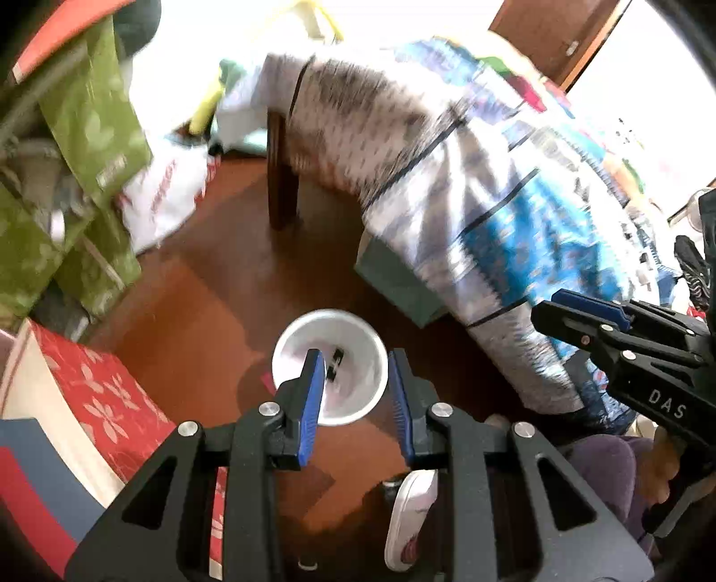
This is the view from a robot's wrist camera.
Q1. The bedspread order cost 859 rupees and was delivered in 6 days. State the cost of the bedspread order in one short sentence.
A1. The bedspread order cost 859 rupees.

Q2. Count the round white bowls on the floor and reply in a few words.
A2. One white bowl

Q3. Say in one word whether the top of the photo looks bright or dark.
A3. Bright

Q4. In the actual world, the patterned blue-and-white bedspread at [492, 201] is how far from the brown wooden floor at [215, 286]?
A4. 60.6 cm

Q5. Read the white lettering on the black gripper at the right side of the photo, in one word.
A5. DAS

Q6. Of the brown wooden floor at [215, 286] and the patterned blue-and-white bedspread at [492, 201], which has the smaller depth?
A6. The patterned blue-and-white bedspread

Q7. Say the depth of the point at [254, 105].
A7. 33.3 cm

